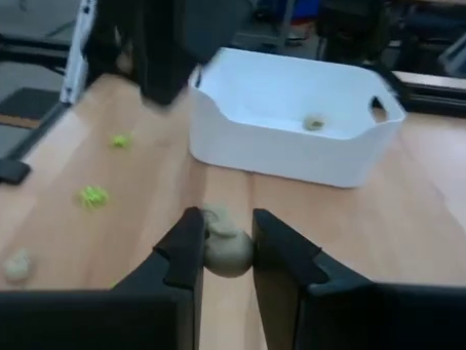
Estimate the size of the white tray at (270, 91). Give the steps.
Actual size ~ 17.8 cm
Edges: (197, 100), (394, 135)
Apparent size = sqrt((394 - 197)**2 + (135 - 100)**2) = 200 px
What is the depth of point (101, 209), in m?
0.283
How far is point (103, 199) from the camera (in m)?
0.294
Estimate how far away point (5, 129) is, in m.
1.876
